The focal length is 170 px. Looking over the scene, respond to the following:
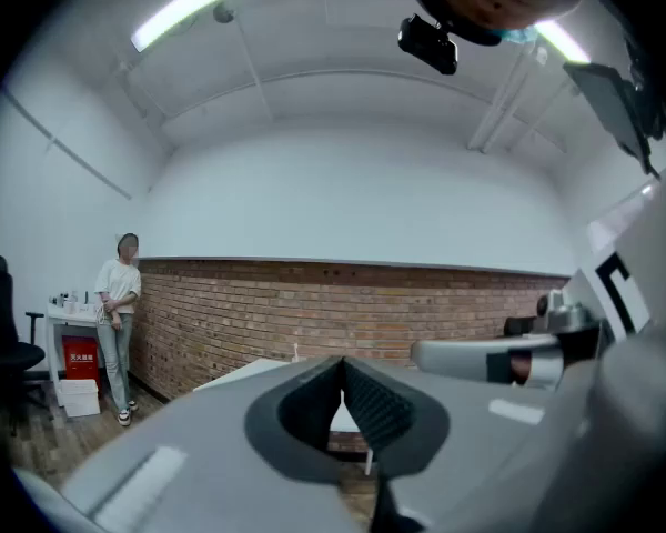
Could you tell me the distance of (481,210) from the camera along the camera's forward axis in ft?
3.413

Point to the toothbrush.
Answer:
(295, 350)

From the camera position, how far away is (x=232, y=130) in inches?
60.54

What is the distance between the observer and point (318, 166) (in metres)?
1.225

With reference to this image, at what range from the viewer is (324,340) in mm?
993

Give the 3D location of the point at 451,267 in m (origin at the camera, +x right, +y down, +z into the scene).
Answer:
(0.776, -0.001, 0.966)

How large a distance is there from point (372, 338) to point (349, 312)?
0.716 ft

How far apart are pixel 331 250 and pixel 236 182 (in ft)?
3.458

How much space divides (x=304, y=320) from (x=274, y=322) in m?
0.207

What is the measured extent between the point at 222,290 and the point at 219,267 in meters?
0.199

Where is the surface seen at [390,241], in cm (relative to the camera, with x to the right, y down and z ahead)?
(35.7, -15.8, 101.1)

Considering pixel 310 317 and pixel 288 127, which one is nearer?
pixel 310 317

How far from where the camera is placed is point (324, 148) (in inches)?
50.49

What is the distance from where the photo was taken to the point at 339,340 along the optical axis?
0.988 metres

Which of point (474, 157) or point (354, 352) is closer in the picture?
point (354, 352)

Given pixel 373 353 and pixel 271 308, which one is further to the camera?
pixel 271 308

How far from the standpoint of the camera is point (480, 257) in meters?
0.943

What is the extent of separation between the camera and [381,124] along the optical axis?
4.428ft
